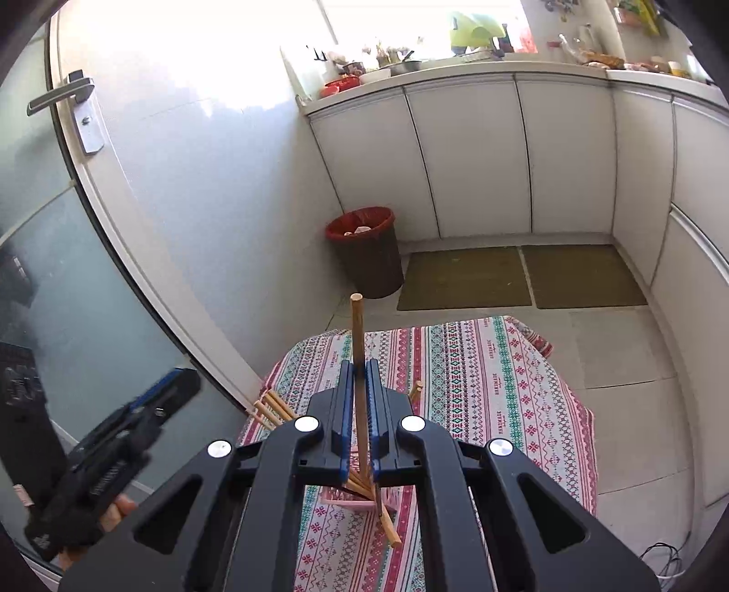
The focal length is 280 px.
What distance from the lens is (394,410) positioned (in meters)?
0.089

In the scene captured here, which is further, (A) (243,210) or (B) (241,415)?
(A) (243,210)

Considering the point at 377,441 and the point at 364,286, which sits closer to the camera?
the point at 377,441

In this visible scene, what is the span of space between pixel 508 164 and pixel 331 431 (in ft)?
3.571

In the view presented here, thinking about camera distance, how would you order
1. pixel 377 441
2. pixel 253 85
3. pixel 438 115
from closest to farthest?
pixel 377 441
pixel 253 85
pixel 438 115

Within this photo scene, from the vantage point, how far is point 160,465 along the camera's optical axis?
32.7 centimetres

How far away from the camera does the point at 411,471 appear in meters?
0.064

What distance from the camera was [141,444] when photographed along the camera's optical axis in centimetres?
9.4

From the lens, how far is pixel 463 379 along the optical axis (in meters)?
0.446

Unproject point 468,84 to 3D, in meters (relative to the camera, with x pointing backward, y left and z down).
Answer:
(-0.691, -0.370, -0.740)

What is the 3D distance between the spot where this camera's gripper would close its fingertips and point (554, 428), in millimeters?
383

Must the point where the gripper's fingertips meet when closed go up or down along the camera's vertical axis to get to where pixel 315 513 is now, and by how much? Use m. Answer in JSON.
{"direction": "down", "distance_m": 0.289}

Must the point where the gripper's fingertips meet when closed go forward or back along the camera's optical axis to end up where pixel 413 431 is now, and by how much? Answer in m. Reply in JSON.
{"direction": "back", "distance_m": 0.055}

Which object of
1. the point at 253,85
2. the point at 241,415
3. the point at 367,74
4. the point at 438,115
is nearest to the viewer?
the point at 241,415

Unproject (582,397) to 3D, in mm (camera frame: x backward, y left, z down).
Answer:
(-537, -591, 256)

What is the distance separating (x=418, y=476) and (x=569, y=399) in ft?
1.453

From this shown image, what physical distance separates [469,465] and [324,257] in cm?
104.1

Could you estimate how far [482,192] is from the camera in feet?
3.139

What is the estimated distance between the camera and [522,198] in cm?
91.0

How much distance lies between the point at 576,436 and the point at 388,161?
104.7cm

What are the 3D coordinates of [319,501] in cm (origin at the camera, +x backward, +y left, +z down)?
(-35.2, 6.3, 31.0)

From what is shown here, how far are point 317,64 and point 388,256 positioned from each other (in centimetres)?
101.4

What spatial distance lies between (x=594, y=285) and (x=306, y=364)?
1.029 meters

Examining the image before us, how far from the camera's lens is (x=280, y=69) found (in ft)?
2.518

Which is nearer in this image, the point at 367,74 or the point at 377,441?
the point at 377,441

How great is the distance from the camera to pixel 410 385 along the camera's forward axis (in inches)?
18.57

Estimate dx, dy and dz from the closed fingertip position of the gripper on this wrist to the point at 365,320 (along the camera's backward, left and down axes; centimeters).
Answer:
(-93.0, -2.0, 3.8)
